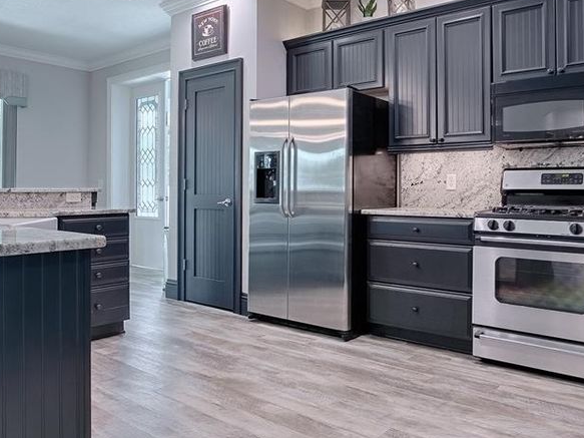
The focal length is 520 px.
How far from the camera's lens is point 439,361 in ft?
10.7

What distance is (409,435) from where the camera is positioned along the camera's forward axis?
7.29 ft

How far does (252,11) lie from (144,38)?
7.83 ft

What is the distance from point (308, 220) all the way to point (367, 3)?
1.98 metres

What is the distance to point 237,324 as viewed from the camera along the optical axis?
4.15 meters

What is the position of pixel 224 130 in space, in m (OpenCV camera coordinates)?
(-0.59, -0.77, 4.59)

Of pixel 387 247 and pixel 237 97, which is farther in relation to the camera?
pixel 237 97

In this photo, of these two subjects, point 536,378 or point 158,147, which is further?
point 158,147

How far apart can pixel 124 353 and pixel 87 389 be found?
1.92 m

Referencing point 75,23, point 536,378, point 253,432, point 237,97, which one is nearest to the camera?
point 253,432

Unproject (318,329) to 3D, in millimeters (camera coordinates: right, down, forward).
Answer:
(191, 829, 3957)

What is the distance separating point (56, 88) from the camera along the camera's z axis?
696cm

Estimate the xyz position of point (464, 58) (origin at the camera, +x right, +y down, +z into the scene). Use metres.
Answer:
(1.18, -1.10, 3.65)

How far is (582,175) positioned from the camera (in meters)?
3.29

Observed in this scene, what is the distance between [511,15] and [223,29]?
232cm

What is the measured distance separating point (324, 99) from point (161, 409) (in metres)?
2.35

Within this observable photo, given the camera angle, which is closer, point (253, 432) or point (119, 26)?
point (253, 432)

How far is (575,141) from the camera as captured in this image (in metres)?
3.36

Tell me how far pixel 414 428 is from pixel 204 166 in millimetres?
3117

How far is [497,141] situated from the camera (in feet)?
11.4

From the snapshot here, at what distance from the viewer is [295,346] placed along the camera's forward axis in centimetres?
356

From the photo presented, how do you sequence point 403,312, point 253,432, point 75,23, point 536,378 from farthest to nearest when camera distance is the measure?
point 75,23
point 403,312
point 536,378
point 253,432

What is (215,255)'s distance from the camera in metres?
4.64
